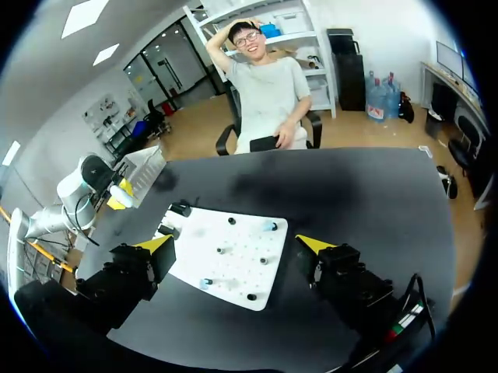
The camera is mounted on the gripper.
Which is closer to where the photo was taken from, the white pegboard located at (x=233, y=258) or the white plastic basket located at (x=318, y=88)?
The white pegboard, by the look of it.
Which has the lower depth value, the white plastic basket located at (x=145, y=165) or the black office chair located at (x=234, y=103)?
Looks like the white plastic basket.
